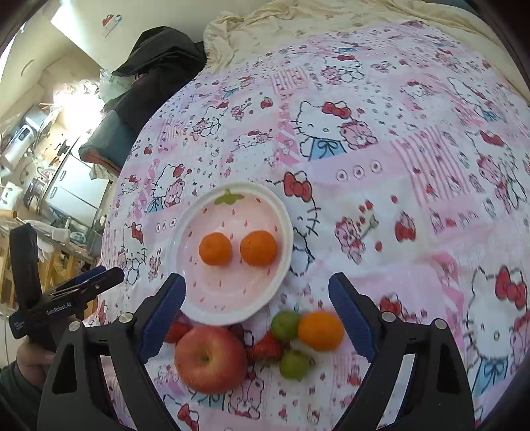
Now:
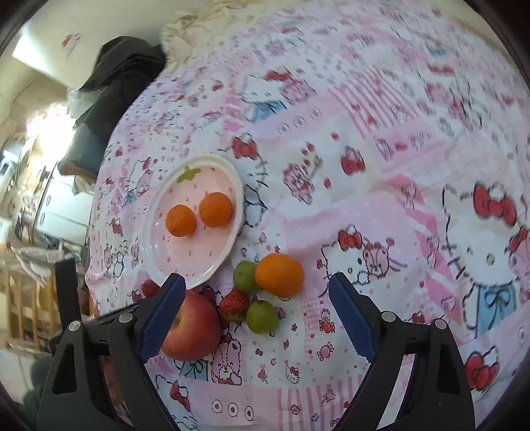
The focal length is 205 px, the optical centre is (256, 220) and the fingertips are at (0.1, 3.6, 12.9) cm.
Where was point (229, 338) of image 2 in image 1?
[253, 375]
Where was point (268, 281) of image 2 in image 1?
[308, 335]
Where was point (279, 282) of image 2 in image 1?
[318, 337]
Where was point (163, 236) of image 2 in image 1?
[190, 258]
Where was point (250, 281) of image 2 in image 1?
[290, 331]
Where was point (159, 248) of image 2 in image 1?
[186, 270]
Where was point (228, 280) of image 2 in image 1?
[262, 322]
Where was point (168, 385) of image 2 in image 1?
[176, 405]
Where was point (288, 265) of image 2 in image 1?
[330, 323]
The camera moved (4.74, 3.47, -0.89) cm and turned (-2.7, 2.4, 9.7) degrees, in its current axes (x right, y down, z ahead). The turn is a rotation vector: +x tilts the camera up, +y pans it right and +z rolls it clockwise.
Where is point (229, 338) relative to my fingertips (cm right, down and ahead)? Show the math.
In image 1: (253, 375)
Lens distortion: too large to triangulate
Depth ≈ 19.4 cm
Right of the camera ≈ -3.0 cm
Down from the camera ≈ 12.7 cm
From the fingertips = (right, down, depth) − fingertips = (-3.0, 12.7, 19.4) − (0.1, 3.6, 12.9) = (-3.1, 9.1, 6.5) cm
Is that point where the fingertips would close? no
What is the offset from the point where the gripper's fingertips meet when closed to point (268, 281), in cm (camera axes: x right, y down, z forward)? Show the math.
In image 1: (308, 335)
Lens distortion: too large to triangulate
Depth ≈ 16.7 cm
Right of the camera = (x − centre x) × depth / focal length = (268 − 256) × 16.7 / 205 = 1.0 cm
Down from the camera = (y − centre y) × depth / focal length = (281 − 220) × 16.7 / 205 = 5.0 cm
From the fingertips = (right, down, depth) − fingertips = (1.0, 5.0, 16.7) − (0.1, 3.6, 12.9) = (0.9, 1.4, 3.8) cm
Is that point where the fingertips would close? no
